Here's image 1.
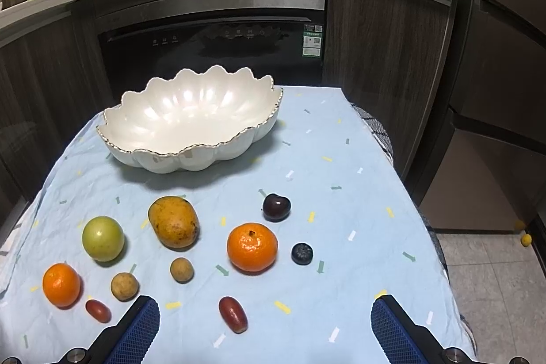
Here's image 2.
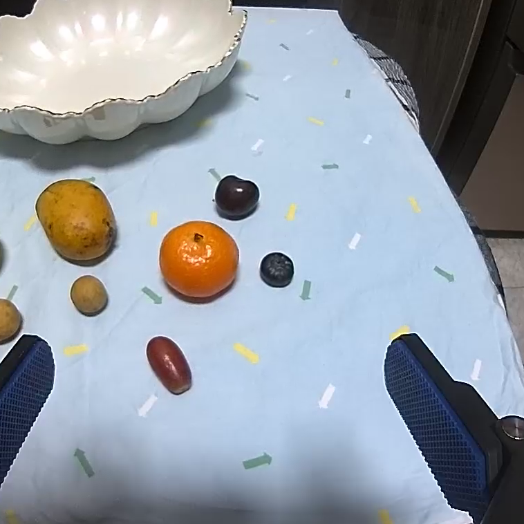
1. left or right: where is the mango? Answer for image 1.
left
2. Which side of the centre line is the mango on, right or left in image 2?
left
